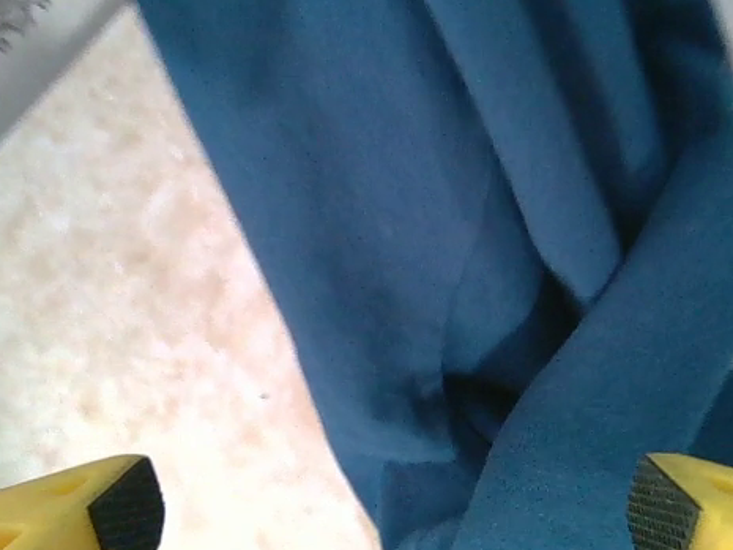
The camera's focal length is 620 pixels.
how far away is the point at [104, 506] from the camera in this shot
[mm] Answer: About 81 mm.
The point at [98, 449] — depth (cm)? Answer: Somewhere near 39.5 cm.
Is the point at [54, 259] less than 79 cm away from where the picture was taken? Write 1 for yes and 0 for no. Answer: 1
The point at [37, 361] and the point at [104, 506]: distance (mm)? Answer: I'd say 425 mm.
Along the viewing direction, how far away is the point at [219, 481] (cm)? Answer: 35.1 cm.
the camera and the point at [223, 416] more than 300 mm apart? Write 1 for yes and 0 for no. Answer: 1
